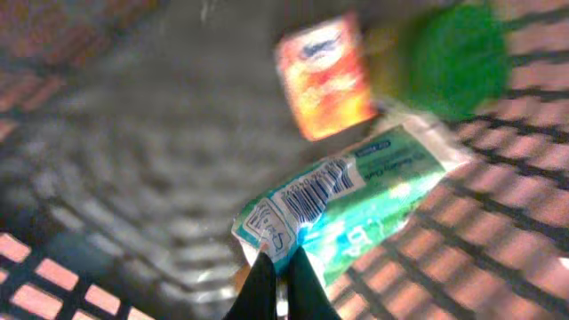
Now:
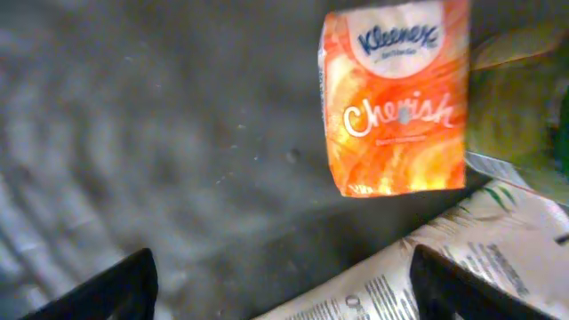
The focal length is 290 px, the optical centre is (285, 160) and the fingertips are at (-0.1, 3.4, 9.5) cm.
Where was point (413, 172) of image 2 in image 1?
[343, 116]
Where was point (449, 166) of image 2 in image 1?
[359, 109]
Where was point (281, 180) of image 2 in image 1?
[273, 142]
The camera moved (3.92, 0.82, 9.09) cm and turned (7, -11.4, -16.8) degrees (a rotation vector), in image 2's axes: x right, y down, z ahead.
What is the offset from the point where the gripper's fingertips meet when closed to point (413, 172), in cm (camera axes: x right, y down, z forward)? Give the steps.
In image 1: (343, 116)
Lens distortion: small
Without the rotation = (343, 116) rotated by (-7, 11.4, 16.8) degrees = (411, 178)
Disparity in y = 178 - 172 = 6 px, too small to triangulate
Depth ≈ 11.2 cm
Right of the camera = (x - centre x) * depth / focal length = (413 - 285) * 11.2 / 290 = 4.9 cm
Down from the camera = (y - centre y) * depth / focal length = (172 - 160) * 11.2 / 290 = 0.5 cm
From the fingertips = (right, down, depth) - fingertips = (4.9, 0.5, 11.2) - (-0.1, 3.4, 9.5) = (5.0, -2.9, 1.7) cm
If I closed now, would that point be between the fingertips? no
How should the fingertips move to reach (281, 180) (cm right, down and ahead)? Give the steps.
In image 1: (273, 142)
Lens distortion: small
Without the rotation = (273, 142) rotated by (-7, 11.4, 16.8) degrees = (331, 183)
Disparity in x = 331 - 281 = 50 px
Pixels from centre = 331 - 285 = 46 px
Depth = (focal length * move right - pixels from centre * move ahead) / disparity = (290 * 3.92 - 46 * 9.09) / 50 = (1136.8 - 418.14) / 50 = 718.66 / 50 = 14.4 cm
Right of the camera = (x - centre x) * depth / focal length = (281 - 285) * 14.4 / 290 = -0.2 cm
Down from the camera = (y - centre y) * depth / focal length = (180 - 160) * 14.4 / 290 = 1.0 cm
From the fingertips = (right, down, depth) - fingertips = (-0.2, 1.0, 14.4) - (-0.1, 3.4, 9.5) = (-0.1, -2.4, 4.9) cm
If I closed now, would that point be between the fingertips? no
